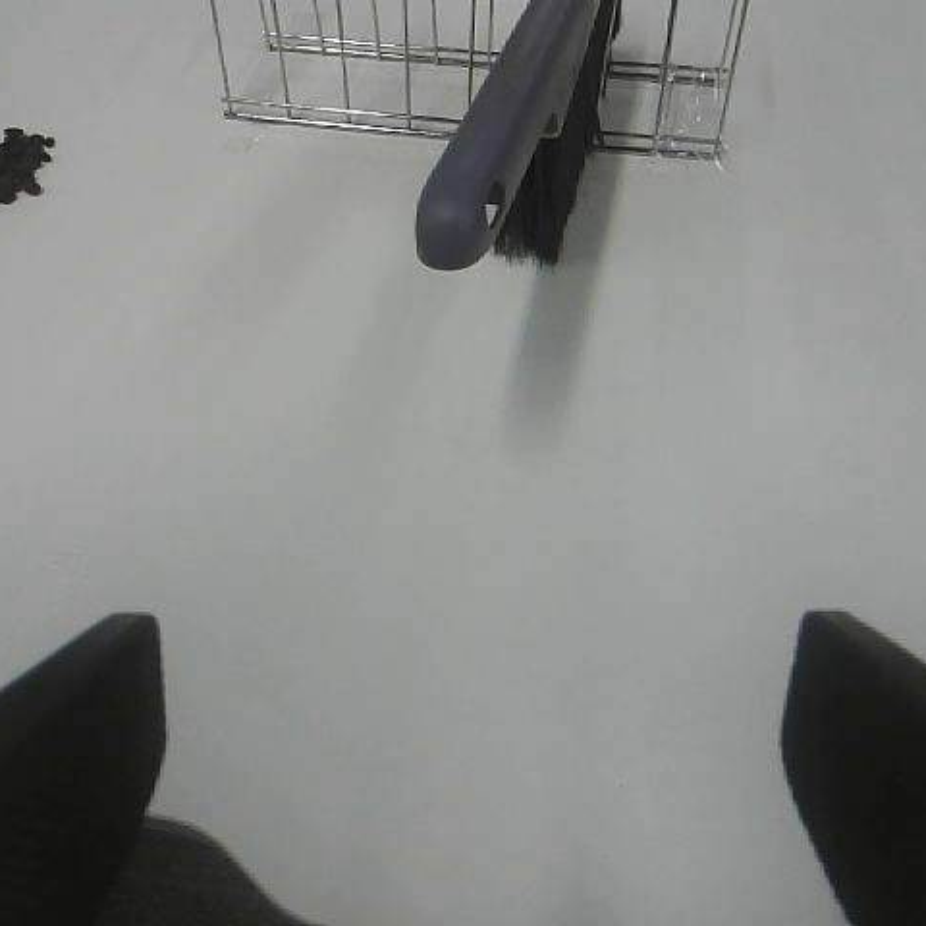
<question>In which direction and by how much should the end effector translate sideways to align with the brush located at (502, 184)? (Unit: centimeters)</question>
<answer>1.5 cm right, more or less.</answer>
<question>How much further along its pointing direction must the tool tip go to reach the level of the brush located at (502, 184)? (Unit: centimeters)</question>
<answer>25.8 cm along the approach axis.</answer>
